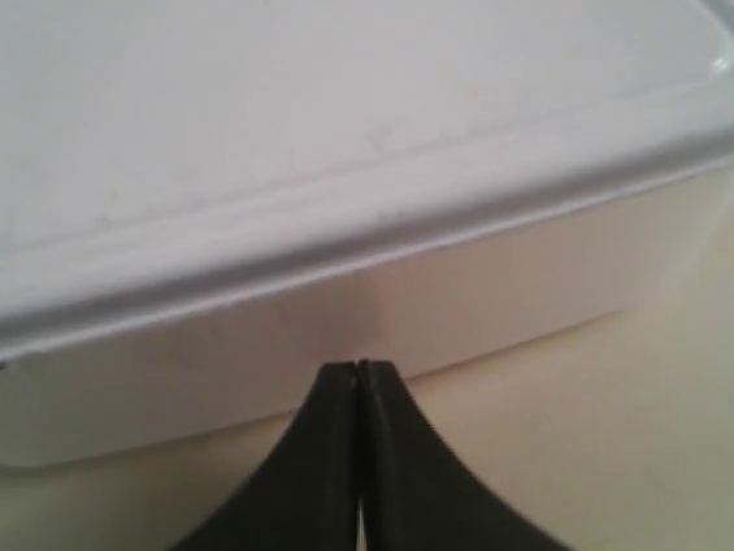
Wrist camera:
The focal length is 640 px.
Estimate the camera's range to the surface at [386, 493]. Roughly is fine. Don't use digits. Eight centimetres
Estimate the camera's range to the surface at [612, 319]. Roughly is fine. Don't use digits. Fifteen centimetres
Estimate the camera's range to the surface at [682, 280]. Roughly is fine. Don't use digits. Fifteen centimetres
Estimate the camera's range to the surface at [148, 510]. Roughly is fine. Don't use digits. Thirteen centimetres
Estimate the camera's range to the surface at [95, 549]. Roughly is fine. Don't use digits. Thirteen centimetres
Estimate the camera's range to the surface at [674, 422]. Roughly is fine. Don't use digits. Thirteen centimetres
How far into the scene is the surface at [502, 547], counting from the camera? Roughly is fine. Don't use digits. Seven centimetres
